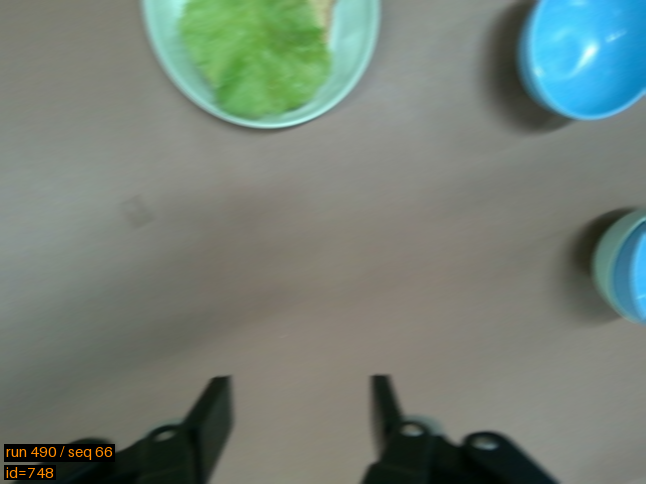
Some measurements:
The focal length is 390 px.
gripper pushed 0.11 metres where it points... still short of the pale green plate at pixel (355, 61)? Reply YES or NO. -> YES
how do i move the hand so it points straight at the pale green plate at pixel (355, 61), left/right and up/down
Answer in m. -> 0.036 metres to the right, 0.215 metres up
